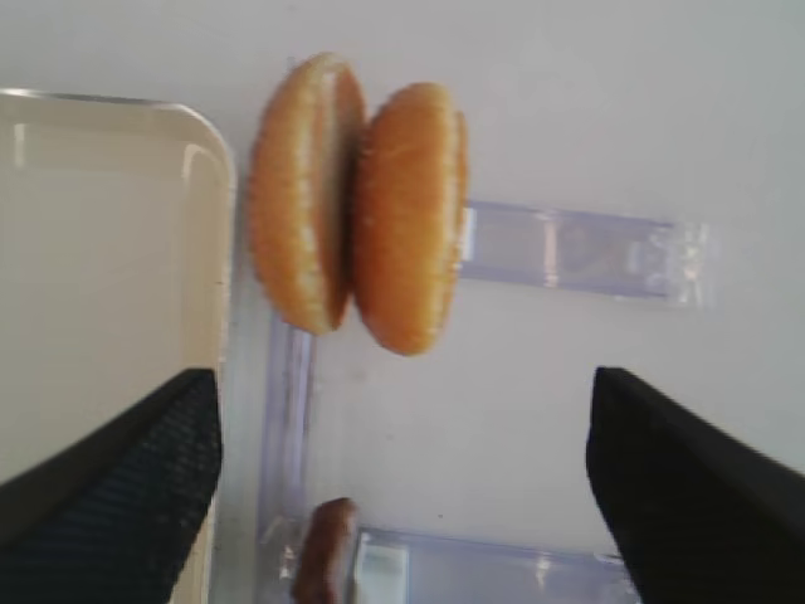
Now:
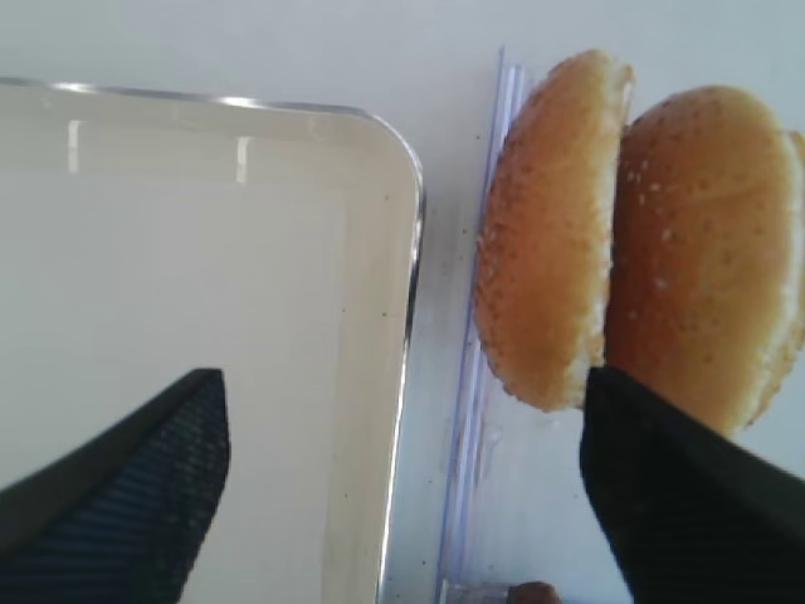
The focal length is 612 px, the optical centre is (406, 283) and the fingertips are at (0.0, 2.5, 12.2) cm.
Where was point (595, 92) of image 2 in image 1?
[303, 77]
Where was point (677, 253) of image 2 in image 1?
[376, 198]
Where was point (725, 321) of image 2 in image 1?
[403, 243]
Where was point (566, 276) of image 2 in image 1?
[281, 208]
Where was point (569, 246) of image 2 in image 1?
[279, 184]
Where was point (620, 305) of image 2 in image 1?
[352, 242]
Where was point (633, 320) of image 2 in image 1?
[358, 252]
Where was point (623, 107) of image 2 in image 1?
[321, 87]
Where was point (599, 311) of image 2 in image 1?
[307, 234]
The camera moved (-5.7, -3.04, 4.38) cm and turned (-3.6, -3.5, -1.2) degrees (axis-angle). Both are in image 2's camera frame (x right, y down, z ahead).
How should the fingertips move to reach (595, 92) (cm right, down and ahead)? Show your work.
Same point in image 1: (303, 77)
Lens distortion: small
Without the rotation = (303, 77) rotated by (3.6, 3.5, 1.2) degrees = (344, 33)
Disparity in x = 344 - 595 = -251 px
Pixels from centre = 344 - 406 = -62 px
Depth = (focal length * move right - pixels from centre * move ahead) / disparity = (612 * (-5.7) - (-62) * 4.38) / (-251) = (-3488.4 - (-271.56)) / (-251) = -3216.84 / (-251) = 12.8 cm
Right of the camera = (x - centre x) * depth / focal length = (595 - 406) * 12.8 / 612 = 4.0 cm
Down from the camera = (y - centre y) * depth / focal length = (92 - 283) * 12.8 / 612 = -4.0 cm
Offset = (right, down, depth) - fingertips = (4.0, -4.0, 12.8) - (0.0, 2.5, 12.2) = (4.0, -6.5, 0.6) cm
Between the fingers? no
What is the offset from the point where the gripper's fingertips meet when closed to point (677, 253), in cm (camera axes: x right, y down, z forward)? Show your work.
Same point in image 1: (376, 198)
Lens distortion: small
Without the rotation = (376, 198) rotated by (3.6, 3.5, 1.2) degrees = (416, 158)
Disparity in x = 416 - 677 = -261 px
Pixels from centre = 416 - 406 = 10 px
Depth = (focal length * move right - pixels from centre * move ahead) / disparity = (612 * (-5.7) - 10 * 4.38) / (-261) = (-3488.4 - 43.8) / (-261) = -3532.2 / (-261) = 13.5 cm
Right of the camera = (x - centre x) * depth / focal length = (677 - 406) * 13.5 / 612 = 6.0 cm
Down from the camera = (y - centre y) * depth / focal length = (253 - 283) * 13.5 / 612 = -0.7 cm
Offset = (right, down, depth) - fingertips = (6.0, -0.7, 13.5) - (0.0, 2.5, 12.2) = (6.0, -3.2, 1.3) cm
Between the fingers? no
